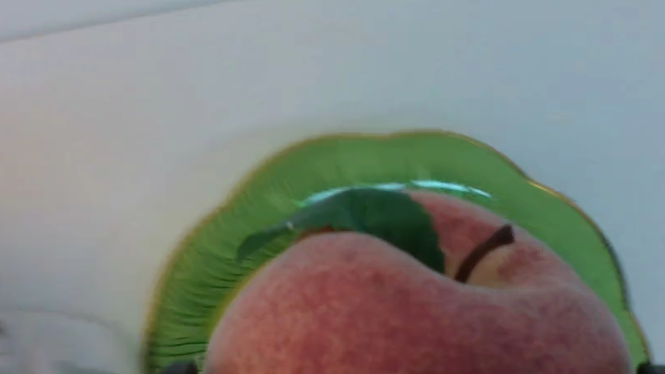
Would you say pixel (562, 3) or the plate at (219, 273) is farther from the camera? If something is missing from the image, reply n/a.
Answer: Farther: pixel (562, 3)
Estimate depth: pixel (81, 305).
Answer: Depth: 14.6 inches.
Compute the depth of the peach at (410, 373) in camera coordinates. If something is missing from the image, reply n/a.
Answer: 3.7 inches.
What depth does the camera see pixel (489, 264) at?
Answer: The depth is 4.7 inches.
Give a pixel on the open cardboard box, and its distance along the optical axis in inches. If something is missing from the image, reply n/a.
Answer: n/a
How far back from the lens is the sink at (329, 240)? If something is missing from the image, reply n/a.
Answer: n/a
